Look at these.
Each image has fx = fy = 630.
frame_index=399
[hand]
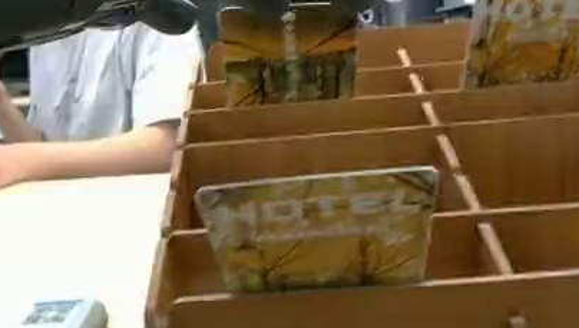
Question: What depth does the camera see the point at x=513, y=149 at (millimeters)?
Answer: 212

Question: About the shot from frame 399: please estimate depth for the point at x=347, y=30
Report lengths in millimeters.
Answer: 216

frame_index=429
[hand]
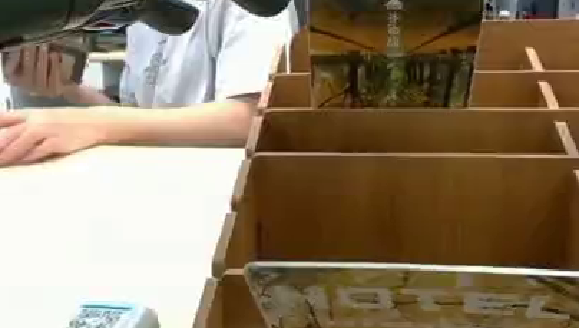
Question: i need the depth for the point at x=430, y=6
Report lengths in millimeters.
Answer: 169

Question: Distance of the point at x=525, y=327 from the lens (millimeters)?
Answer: 94

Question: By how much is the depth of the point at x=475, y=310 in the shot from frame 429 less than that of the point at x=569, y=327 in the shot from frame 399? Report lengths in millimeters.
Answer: 65

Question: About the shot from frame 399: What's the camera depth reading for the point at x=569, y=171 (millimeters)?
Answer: 214

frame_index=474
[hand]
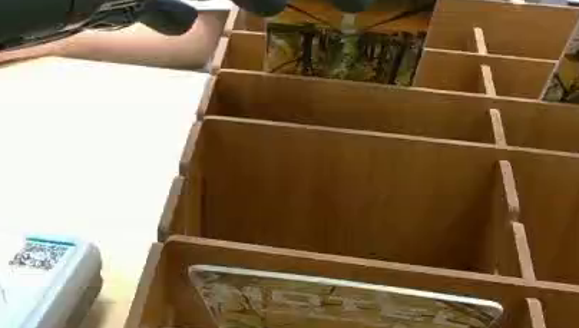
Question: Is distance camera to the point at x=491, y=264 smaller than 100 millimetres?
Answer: No

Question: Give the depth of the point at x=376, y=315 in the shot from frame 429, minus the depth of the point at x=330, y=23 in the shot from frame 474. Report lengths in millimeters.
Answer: -88

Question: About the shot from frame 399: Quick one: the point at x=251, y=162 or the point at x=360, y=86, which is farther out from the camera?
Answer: point at x=360, y=86

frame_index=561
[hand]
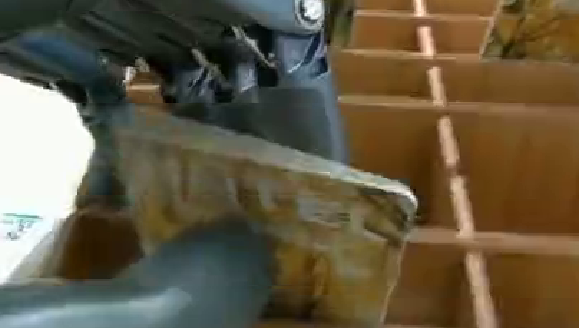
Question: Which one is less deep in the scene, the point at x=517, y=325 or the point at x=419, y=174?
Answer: point at x=517, y=325

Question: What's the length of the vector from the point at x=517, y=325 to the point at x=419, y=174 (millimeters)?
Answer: 51

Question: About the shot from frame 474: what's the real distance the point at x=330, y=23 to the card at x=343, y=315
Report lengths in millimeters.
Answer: 102

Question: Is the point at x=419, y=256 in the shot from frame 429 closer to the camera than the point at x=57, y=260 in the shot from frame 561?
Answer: No

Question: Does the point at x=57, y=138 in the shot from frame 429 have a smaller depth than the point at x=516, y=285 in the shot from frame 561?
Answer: No

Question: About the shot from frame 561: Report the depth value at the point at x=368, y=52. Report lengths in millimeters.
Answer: 191

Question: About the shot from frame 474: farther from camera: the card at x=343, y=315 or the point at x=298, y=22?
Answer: point at x=298, y=22

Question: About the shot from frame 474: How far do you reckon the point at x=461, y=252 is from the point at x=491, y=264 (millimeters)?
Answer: 15

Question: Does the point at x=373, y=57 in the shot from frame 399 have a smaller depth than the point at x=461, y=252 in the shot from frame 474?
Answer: No

